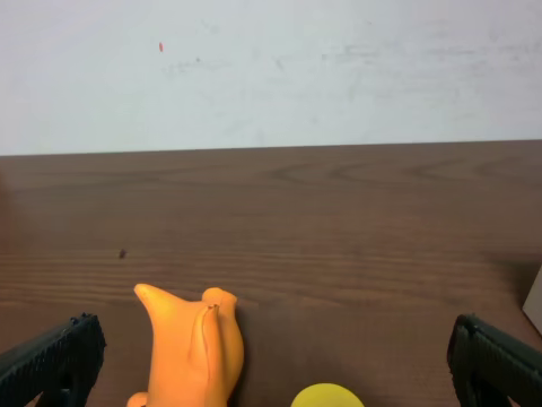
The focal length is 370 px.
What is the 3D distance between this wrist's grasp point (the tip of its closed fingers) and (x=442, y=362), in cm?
23.1

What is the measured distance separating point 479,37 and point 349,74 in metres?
0.18

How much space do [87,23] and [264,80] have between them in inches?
10.57

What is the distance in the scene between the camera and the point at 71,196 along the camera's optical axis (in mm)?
513

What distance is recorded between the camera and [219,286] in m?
0.35

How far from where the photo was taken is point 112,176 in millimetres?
555

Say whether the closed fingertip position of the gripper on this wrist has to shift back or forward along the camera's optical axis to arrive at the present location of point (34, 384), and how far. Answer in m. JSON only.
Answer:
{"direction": "back", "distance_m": 0.023}

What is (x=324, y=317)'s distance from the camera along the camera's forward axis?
0.31 metres

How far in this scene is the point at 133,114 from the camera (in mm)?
596

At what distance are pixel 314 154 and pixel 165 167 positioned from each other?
0.771 ft

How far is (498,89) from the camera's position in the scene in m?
0.55

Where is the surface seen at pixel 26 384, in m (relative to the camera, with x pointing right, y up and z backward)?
(-0.047, -0.035, -0.070)

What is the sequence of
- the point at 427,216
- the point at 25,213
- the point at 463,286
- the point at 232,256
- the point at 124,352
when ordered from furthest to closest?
the point at 25,213
the point at 427,216
the point at 232,256
the point at 463,286
the point at 124,352

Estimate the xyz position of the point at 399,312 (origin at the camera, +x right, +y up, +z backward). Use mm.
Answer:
(108, -92, -309)

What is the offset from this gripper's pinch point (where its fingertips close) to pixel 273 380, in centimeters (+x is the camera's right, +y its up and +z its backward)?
(0.3, -9.3, -16.8)

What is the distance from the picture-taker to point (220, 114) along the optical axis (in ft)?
1.94

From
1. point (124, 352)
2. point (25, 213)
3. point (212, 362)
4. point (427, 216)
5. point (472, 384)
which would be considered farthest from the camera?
point (25, 213)

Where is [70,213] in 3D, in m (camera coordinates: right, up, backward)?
(-0.261, -0.013, -0.474)

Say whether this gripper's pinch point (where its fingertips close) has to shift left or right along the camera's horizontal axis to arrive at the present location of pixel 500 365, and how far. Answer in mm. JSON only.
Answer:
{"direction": "right", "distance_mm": 47}

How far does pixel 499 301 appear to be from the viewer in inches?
12.40

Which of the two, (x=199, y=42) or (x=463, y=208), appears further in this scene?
(x=199, y=42)

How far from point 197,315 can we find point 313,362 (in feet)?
0.36

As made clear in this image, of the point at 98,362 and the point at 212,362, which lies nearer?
the point at 98,362

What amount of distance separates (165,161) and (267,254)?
294 millimetres

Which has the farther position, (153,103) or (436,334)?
(153,103)

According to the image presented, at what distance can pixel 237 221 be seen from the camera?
440mm

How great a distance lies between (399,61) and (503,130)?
0.21 m
